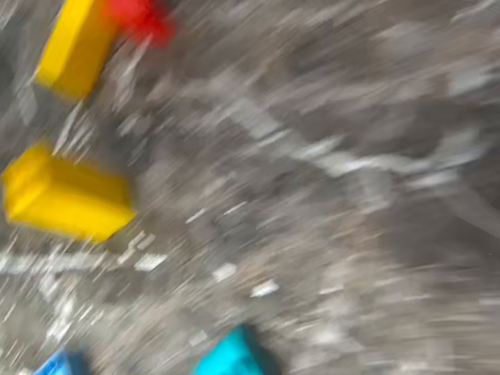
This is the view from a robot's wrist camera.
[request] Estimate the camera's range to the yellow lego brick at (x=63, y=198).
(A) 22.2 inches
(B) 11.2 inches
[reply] B
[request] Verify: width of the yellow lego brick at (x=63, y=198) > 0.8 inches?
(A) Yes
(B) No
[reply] A
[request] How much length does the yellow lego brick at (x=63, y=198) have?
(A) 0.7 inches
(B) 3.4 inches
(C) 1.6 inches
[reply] B
